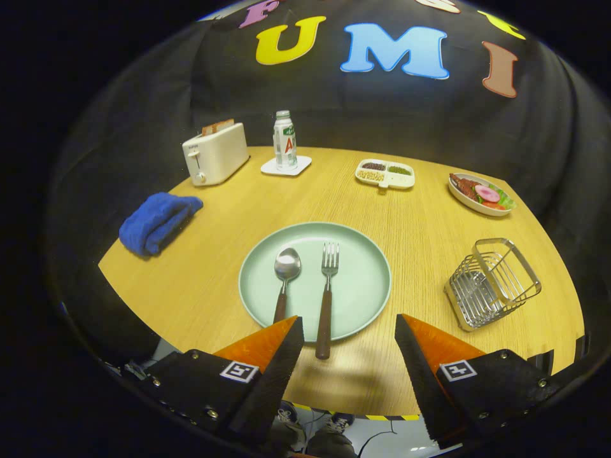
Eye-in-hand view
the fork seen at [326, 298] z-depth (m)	0.238
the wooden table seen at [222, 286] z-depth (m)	0.290
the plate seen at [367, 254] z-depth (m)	0.297
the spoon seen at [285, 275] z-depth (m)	0.283
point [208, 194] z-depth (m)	0.531
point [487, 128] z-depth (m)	0.424
